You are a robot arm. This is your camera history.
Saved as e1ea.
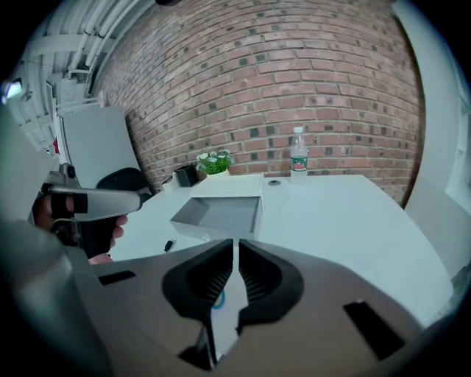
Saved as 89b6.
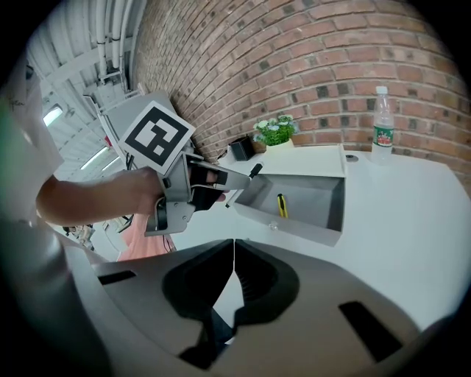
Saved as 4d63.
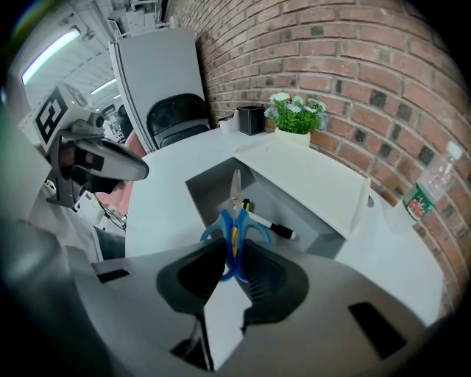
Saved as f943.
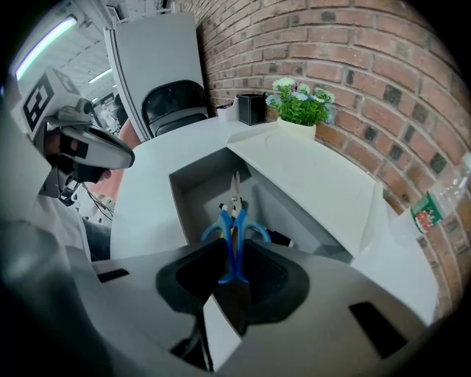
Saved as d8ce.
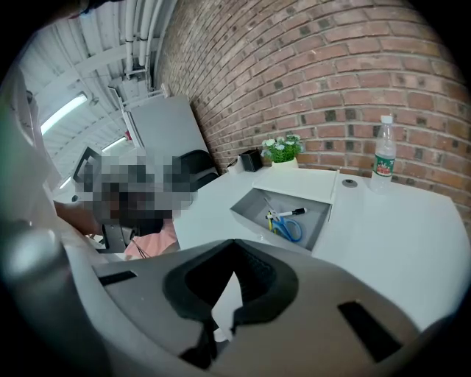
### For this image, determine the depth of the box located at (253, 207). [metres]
0.361 m.

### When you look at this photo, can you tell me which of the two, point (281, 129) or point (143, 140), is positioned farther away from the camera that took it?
Point (143, 140).

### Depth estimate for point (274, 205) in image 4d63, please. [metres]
0.204 m.

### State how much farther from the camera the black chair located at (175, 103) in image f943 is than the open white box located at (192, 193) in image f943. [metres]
0.347 m.

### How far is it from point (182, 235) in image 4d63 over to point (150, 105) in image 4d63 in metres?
0.832 m.

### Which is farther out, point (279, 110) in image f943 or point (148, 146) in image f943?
Point (148, 146) in image f943.

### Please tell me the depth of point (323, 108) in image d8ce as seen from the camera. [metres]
0.301 m.

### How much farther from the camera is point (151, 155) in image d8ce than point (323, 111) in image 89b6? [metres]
0.409 m.

